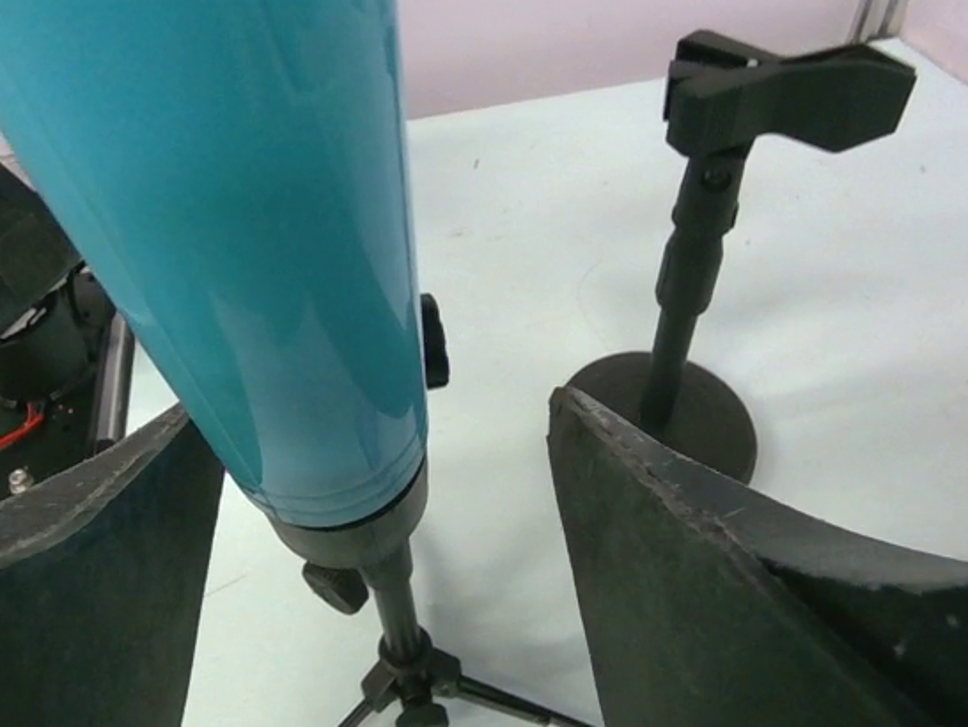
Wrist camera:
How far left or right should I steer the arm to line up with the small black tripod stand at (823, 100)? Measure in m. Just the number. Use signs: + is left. -0.15
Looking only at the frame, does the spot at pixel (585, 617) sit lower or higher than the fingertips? lower
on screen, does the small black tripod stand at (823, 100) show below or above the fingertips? above
